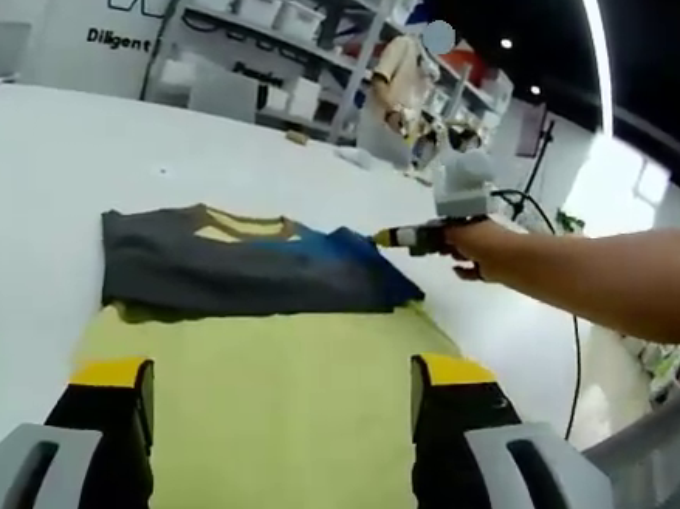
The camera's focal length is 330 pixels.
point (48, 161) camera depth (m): 0.30
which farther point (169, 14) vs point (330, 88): point (330, 88)
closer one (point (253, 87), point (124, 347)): point (124, 347)
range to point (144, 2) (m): 1.54
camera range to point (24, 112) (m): 0.38
